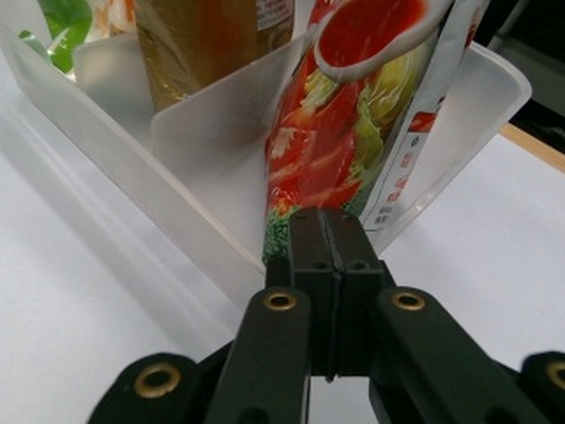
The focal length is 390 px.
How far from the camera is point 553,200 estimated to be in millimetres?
274

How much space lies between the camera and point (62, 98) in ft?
0.555

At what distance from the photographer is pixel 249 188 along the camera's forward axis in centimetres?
21.1

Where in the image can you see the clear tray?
(479,98)

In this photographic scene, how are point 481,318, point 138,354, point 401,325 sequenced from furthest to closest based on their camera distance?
point 481,318, point 138,354, point 401,325

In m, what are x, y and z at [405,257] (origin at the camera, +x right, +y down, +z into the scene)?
(0.067, 0.024, 0.207)

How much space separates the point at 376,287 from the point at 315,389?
0.309ft

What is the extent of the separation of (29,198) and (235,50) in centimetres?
11.8

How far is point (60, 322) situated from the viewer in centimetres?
14.8

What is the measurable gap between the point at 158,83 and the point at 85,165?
59 millimetres

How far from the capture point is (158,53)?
0.560 feet

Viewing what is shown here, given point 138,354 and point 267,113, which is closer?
point 138,354

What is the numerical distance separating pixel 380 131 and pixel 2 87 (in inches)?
8.67

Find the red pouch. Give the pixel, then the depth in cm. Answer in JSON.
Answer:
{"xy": [338, 133], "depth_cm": 13.4}

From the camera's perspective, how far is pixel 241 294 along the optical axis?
6.00 inches

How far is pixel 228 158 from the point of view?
21.3cm

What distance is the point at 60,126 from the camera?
20.1 cm

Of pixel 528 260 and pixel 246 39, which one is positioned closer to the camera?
pixel 246 39

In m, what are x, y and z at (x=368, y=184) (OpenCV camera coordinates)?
(0.031, -0.010, 0.140)
